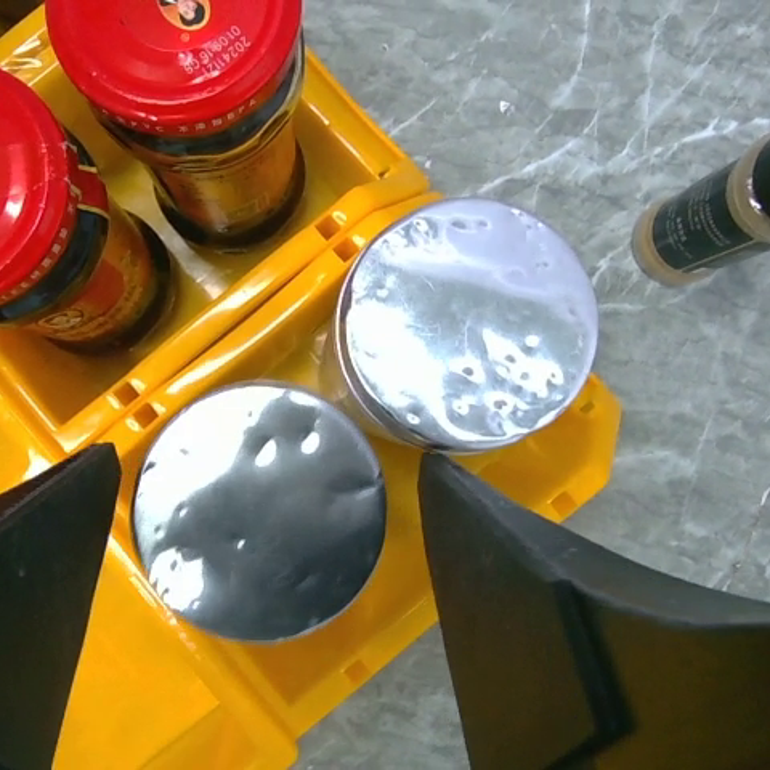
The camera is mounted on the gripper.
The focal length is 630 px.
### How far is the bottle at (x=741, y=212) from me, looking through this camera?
8.6 inches

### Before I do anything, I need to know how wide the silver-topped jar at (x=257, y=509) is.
2.1 inches

